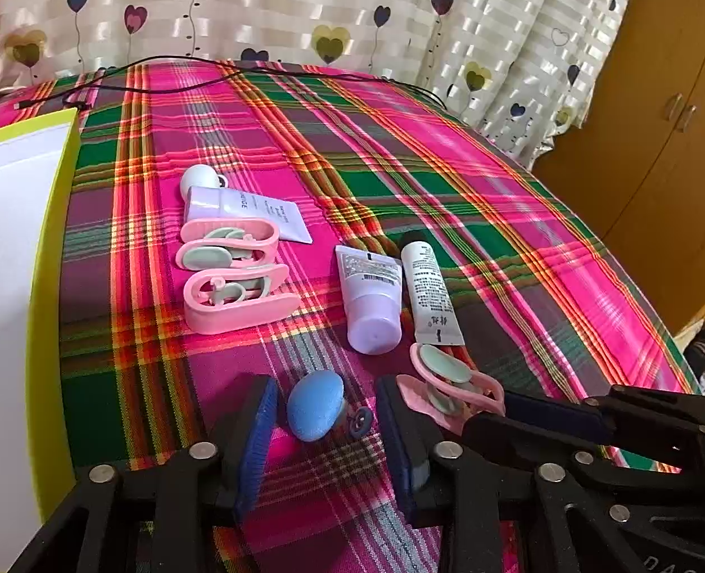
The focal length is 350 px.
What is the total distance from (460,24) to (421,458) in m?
0.79

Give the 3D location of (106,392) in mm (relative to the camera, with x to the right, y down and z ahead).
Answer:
(-92, 40, 102)

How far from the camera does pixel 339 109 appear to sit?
0.36m

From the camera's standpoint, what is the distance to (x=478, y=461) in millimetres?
73

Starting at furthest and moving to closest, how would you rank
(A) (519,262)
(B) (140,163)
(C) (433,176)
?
1. (C) (433,176)
2. (A) (519,262)
3. (B) (140,163)

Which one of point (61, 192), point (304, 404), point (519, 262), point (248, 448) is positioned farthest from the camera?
point (519, 262)

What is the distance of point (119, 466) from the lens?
3.44 inches

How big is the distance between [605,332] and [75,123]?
16.94 inches

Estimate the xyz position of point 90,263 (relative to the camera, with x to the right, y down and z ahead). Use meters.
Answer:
(-0.129, -0.012, 0.135)

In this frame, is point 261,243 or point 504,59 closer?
point 261,243

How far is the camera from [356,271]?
0.543 ft

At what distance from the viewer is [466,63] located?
65.1 centimetres

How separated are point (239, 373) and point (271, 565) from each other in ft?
0.24

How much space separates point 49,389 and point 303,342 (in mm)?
105

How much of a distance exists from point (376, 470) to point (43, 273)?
151mm

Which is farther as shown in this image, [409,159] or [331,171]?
[409,159]

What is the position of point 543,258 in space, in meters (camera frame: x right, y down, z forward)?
(0.164, -0.025, 0.265)

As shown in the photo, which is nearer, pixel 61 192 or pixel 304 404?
pixel 304 404

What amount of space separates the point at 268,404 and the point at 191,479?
41 millimetres

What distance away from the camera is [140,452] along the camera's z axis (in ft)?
0.31

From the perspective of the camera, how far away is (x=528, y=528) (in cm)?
5.9

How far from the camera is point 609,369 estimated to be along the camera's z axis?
0.657ft

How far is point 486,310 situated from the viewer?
19.6cm
